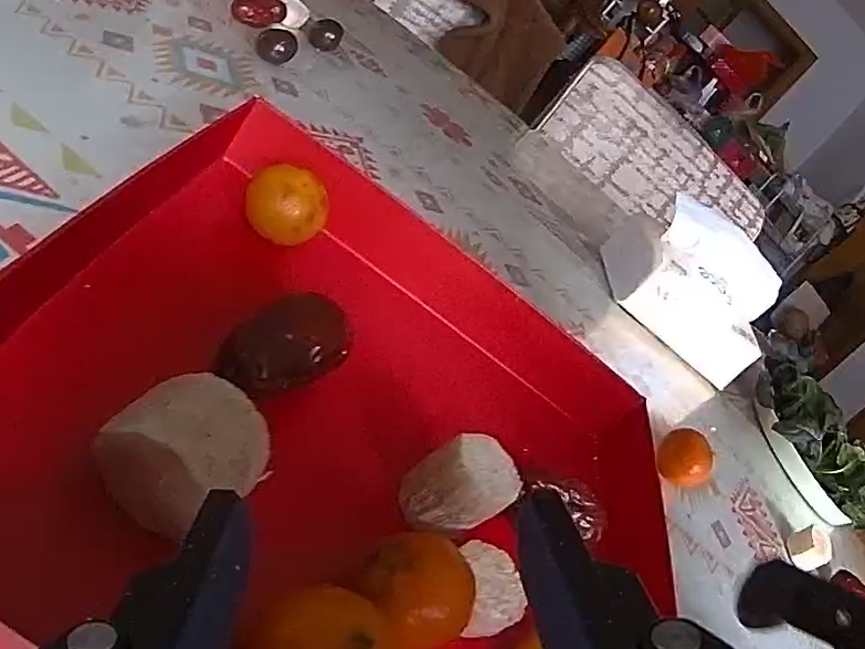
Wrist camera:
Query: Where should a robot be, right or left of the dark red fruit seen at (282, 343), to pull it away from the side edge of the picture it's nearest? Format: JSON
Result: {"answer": "right"}
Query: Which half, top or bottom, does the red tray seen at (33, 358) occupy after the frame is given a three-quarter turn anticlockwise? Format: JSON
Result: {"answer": "top"}
